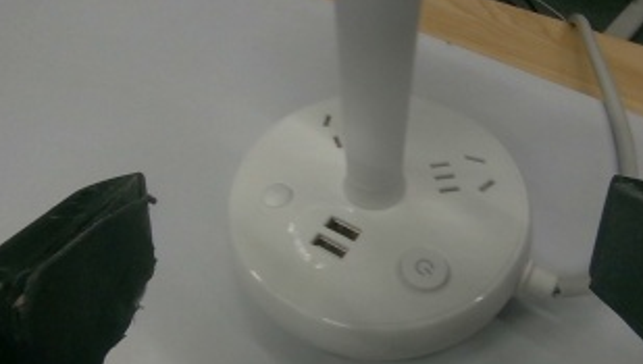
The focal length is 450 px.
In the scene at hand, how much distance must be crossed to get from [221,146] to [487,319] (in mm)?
153

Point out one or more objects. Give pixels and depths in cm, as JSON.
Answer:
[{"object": "stem", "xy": [377, 73], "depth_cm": 12.6}, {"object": "power button", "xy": [425, 271], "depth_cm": 15.3}]

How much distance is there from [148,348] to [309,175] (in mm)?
90

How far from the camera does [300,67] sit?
27.8 cm

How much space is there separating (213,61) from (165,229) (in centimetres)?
12.8

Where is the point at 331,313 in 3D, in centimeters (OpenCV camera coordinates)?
(0.3, 4.2, 14.7)

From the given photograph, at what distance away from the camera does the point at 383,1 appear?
0.108 meters

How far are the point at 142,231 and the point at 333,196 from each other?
10.1 centimetres

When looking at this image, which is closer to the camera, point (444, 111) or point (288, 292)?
point (288, 292)

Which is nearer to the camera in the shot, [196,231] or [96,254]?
[96,254]

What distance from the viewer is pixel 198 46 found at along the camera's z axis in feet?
0.986

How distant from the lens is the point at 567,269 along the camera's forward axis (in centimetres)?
18.2

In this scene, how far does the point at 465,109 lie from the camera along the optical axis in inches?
9.65

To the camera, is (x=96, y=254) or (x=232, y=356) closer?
(x=96, y=254)

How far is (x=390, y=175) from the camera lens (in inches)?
6.33

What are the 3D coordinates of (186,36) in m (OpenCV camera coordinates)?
(-0.094, -0.101, 0.310)

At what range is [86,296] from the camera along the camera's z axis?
0.067 meters

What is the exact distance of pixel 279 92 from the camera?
26.4 centimetres
